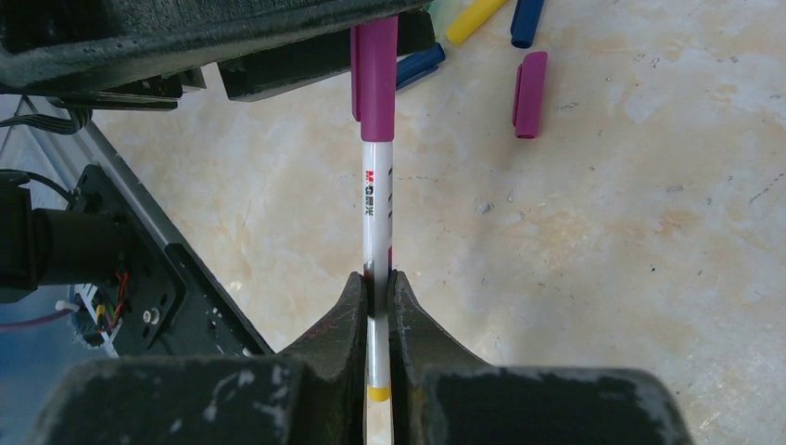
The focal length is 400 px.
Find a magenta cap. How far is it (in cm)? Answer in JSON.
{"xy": [530, 78], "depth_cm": 19.8}
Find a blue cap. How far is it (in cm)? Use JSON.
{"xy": [418, 65], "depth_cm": 23.0}
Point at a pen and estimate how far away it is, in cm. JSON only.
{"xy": [372, 36], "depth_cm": 11.9}
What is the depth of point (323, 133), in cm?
27.1
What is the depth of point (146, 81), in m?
0.113
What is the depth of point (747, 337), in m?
0.159
